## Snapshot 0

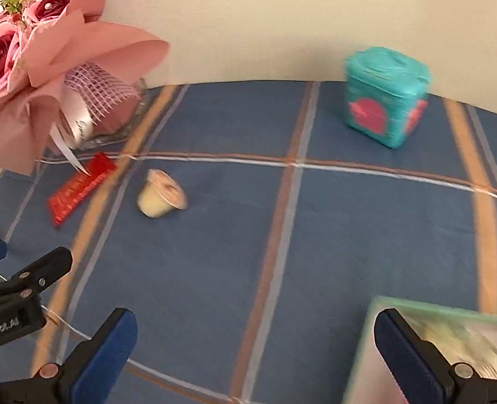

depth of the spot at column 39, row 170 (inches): 16
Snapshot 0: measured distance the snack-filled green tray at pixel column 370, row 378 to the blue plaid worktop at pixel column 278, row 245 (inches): 5
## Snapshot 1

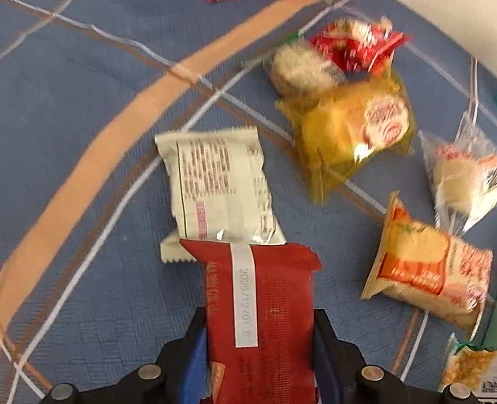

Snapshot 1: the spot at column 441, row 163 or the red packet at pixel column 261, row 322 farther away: spot at column 441, row 163
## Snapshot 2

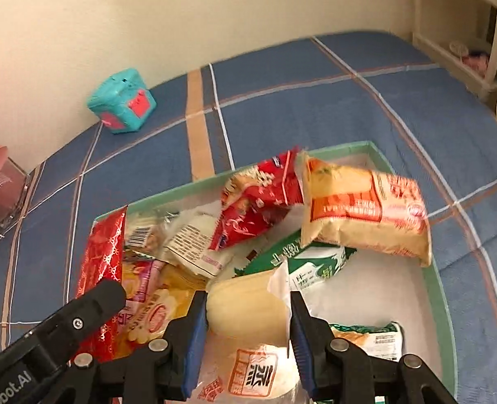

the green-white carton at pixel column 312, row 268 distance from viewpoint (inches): 6
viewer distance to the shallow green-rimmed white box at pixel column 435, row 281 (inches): 5
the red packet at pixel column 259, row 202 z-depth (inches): 7
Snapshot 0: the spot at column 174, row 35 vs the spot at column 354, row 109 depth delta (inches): 3
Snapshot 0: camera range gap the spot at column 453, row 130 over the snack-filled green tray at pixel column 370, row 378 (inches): 5
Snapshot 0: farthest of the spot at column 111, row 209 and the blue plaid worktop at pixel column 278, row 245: spot at column 111, row 209
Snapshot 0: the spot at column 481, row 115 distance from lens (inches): 12
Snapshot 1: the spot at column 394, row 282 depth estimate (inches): 6
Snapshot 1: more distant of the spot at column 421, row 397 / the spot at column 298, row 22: spot at column 298, row 22
